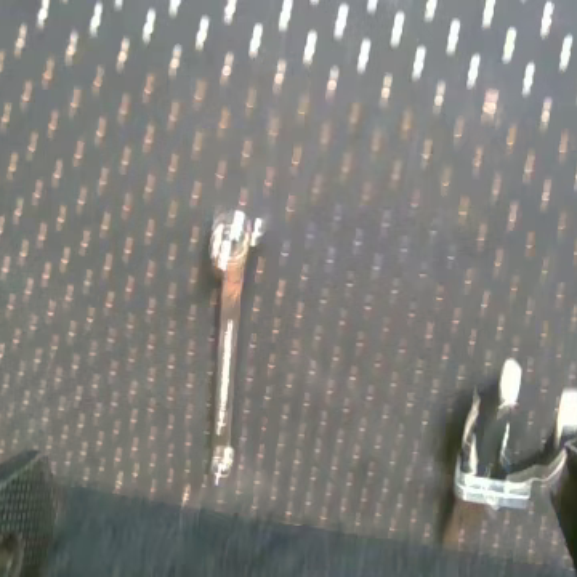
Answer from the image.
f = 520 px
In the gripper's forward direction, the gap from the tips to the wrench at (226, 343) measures 19.3 cm.
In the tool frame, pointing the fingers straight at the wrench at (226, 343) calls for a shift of 5.3 cm to the left and 9.5 cm down.
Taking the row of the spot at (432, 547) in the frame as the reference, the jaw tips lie above it.
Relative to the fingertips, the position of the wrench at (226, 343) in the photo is higher.
